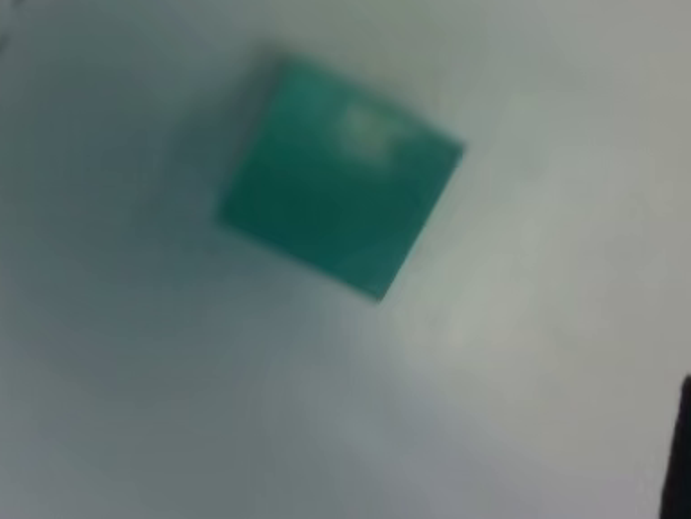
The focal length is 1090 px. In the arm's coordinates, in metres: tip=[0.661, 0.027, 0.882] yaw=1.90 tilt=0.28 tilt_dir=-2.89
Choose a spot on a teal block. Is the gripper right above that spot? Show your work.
Teal block: pixel (342, 175)
Spot straight below the gripper: (241, 210)
Gap right in the picture ≈ 0.022 m
Gap up in the picture ≈ 0.008 m
Picture right, in the arm's axes = (cos(yaw), sin(yaw)) = (cos(1.90), sin(1.90)) = (-0.323, 0.946)
Picture up, in the arm's axes = (-sin(yaw), cos(yaw)) = (-0.946, -0.323)
Move = gap right * picture right + gap up * picture up = 0.022 * (-0.323, 0.946) + 0.008 * (-0.946, -0.323) = (-0.015, 0.018) m
Target = tip + move = (0.661, 0.027) + (-0.015, 0.018) = (0.646, 0.045) m
Distance to move = sqrt((-0.015)^2 + 0.018^2) = 0.023 m
Lined up (within 0.02 m)? 0.023 >= 0.02, so no
